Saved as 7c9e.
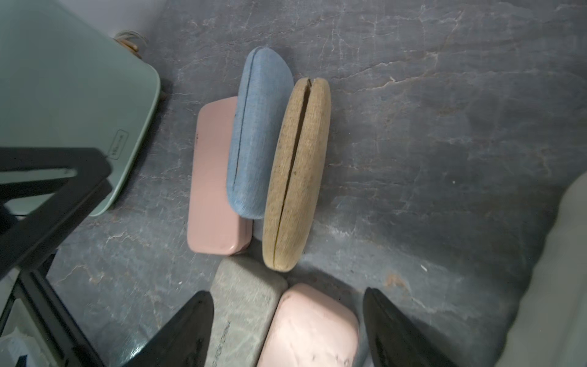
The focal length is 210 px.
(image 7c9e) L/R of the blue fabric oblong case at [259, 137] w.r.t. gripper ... Left
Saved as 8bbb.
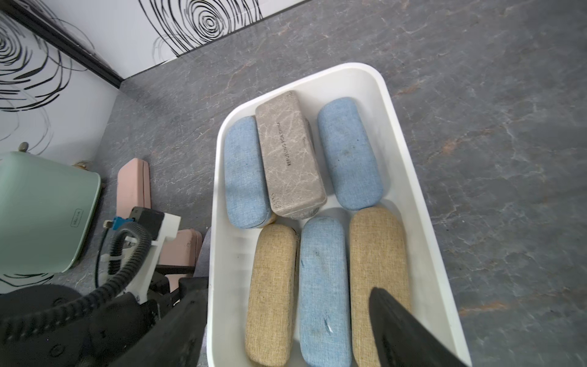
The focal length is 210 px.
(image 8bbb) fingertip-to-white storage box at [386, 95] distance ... 230 millimeters
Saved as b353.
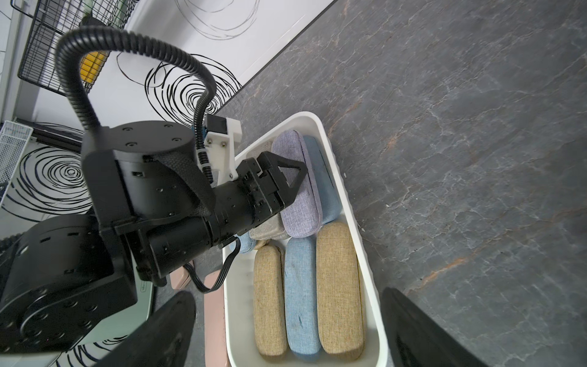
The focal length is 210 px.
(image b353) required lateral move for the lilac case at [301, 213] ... Right
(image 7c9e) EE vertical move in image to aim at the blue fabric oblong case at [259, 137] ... Up
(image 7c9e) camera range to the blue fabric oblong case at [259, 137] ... 179 millimeters
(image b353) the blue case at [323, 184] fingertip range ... 240 millimeters
